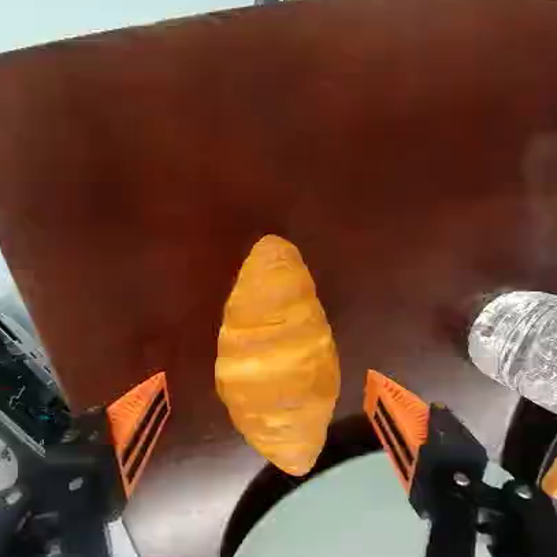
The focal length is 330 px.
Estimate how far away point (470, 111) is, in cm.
18.4
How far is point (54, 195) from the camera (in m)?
0.165
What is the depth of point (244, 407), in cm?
17.1
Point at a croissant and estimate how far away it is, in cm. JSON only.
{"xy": [275, 368], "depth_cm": 16.2}
